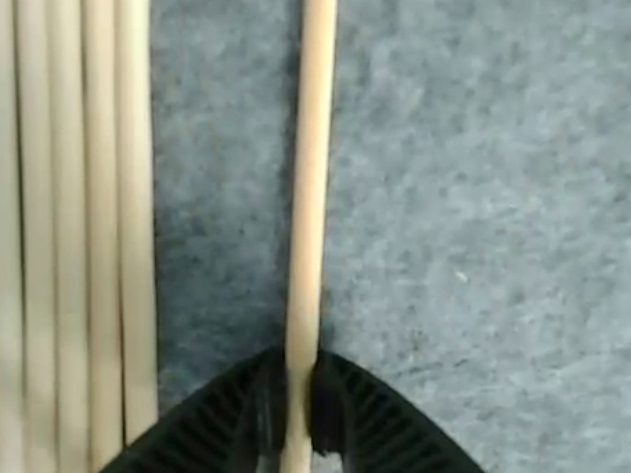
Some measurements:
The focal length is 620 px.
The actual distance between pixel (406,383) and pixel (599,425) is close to 5 cm.
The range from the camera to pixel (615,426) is 14 cm.
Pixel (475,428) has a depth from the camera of 15 cm.
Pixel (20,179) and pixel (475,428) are 12 cm apart.
